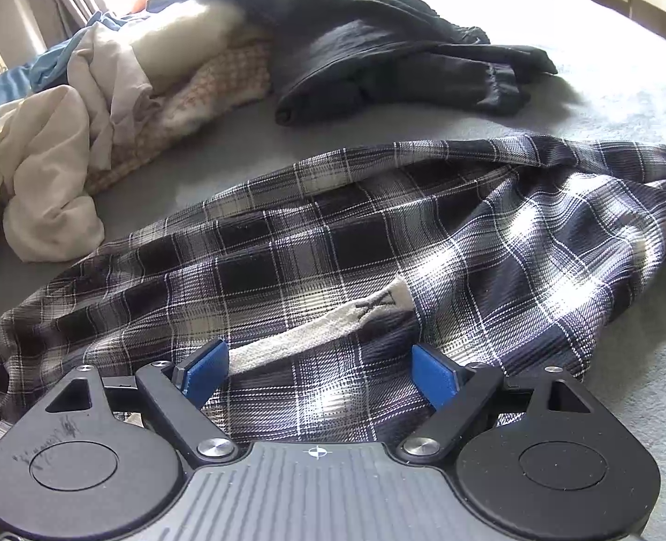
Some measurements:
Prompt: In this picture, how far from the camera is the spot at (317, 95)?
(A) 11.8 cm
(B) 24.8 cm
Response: (B) 24.8 cm

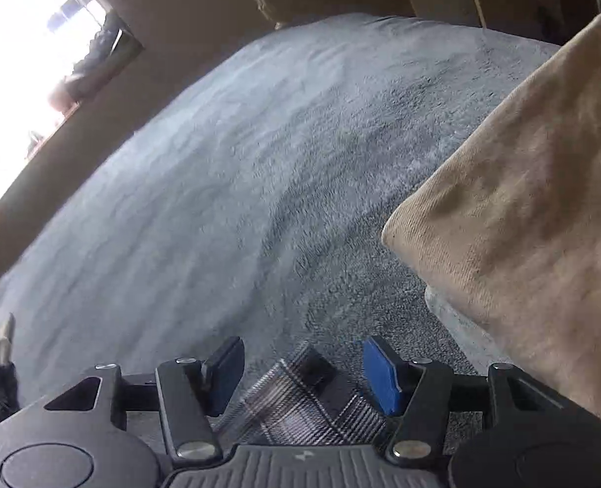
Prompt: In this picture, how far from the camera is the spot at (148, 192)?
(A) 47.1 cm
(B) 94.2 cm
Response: (A) 47.1 cm

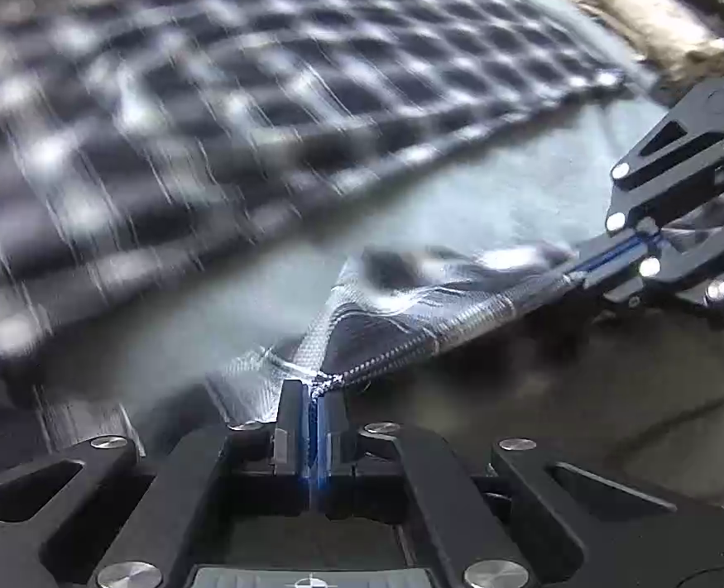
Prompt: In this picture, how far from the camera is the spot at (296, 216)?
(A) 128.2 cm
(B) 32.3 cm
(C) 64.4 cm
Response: (B) 32.3 cm

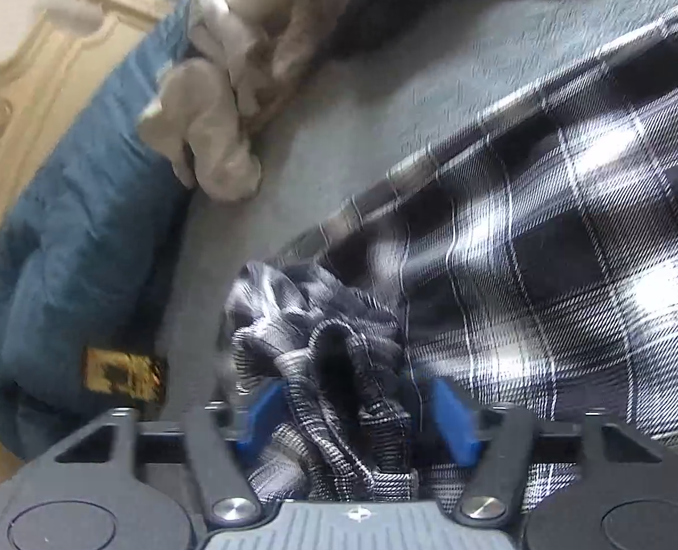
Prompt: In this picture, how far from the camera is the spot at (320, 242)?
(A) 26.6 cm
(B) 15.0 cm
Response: (A) 26.6 cm

